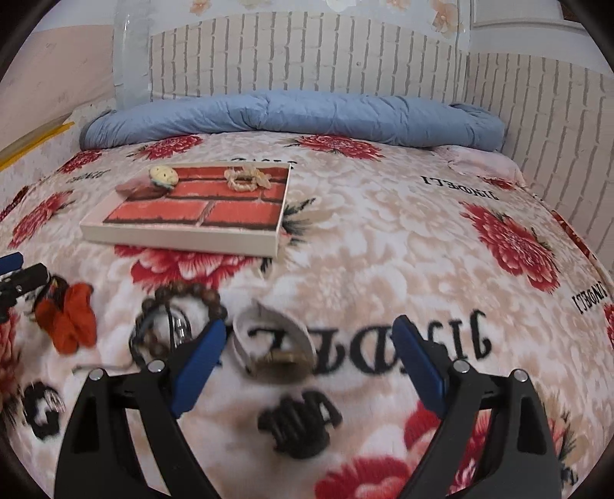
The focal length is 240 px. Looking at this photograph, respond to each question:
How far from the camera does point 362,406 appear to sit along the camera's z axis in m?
0.145

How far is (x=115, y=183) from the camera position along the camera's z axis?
42.1cm

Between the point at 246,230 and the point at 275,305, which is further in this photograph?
the point at 246,230

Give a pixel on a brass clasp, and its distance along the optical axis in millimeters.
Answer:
[281, 359], 147 millimeters

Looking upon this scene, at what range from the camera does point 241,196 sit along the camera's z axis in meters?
0.379

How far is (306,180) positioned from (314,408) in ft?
1.300

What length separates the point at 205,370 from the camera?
0.281ft

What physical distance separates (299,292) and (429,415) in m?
0.171

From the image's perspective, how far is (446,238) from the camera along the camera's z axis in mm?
324

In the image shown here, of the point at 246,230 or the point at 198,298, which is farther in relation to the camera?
the point at 246,230

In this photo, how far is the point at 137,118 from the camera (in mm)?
696

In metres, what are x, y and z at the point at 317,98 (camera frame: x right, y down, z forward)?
(0.037, -0.598, 0.779)

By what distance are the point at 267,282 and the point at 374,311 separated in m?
0.115

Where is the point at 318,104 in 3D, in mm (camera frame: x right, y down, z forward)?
(38, -539, 748)

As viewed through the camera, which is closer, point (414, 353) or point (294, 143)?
point (414, 353)

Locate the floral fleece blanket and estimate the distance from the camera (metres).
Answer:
(384, 238), 0.310 metres

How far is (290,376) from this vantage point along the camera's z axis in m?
0.166

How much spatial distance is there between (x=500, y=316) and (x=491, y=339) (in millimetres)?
45

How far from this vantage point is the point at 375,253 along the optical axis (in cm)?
28.6
